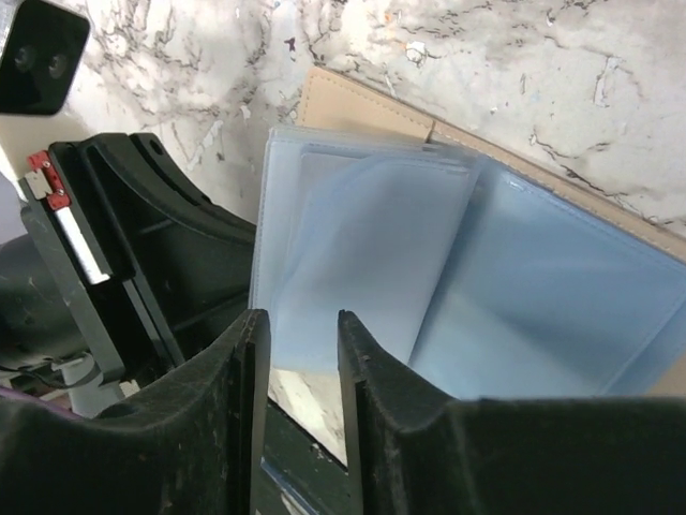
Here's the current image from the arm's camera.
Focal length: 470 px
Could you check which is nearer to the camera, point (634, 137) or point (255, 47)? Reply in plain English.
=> Going with point (634, 137).
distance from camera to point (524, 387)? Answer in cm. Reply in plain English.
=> 16.1 cm, roughly.
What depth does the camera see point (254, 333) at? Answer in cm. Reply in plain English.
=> Its depth is about 11.8 cm.
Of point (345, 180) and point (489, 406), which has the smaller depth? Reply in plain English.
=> I'd say point (489, 406).
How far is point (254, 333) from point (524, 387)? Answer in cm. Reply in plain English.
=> 9.8 cm or so.
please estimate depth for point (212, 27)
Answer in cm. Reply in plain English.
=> It's roughly 22.4 cm from the lens.
